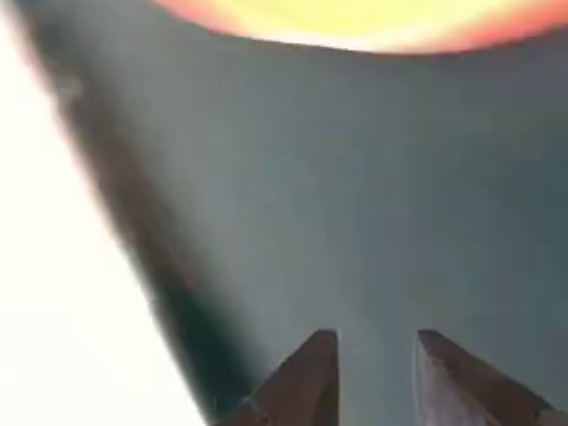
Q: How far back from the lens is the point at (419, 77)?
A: Its depth is about 21.6 cm.
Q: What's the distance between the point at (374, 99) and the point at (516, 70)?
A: About 5.4 cm apart.
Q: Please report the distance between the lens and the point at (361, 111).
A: It's roughly 22.8 cm from the lens.
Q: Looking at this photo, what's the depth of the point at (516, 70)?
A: Roughly 19.9 cm from the viewpoint.
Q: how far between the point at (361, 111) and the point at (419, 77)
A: The distance is about 2.7 cm.
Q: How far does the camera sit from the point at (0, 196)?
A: Approximately 33.8 cm.
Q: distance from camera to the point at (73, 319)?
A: The point at (73, 319) sits about 31.7 cm away.
